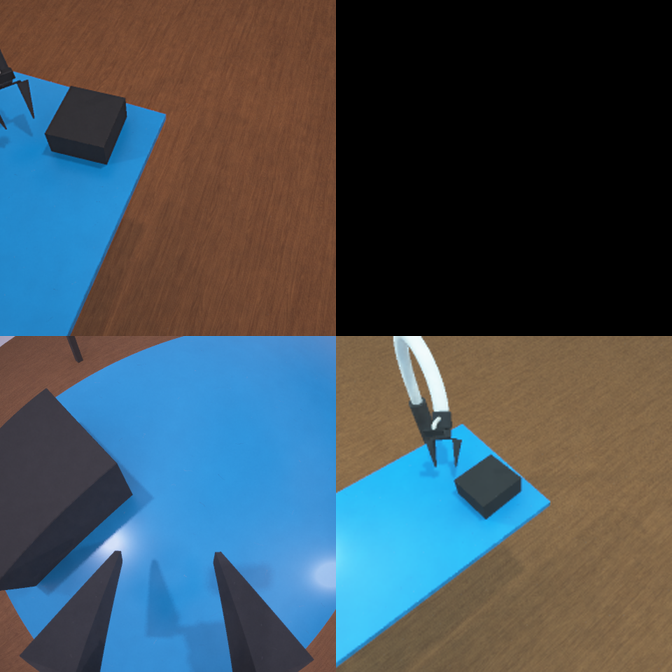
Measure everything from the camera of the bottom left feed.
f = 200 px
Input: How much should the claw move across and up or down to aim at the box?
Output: 122 mm to the left; 47 mm up
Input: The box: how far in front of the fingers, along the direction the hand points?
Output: approx. 21 mm
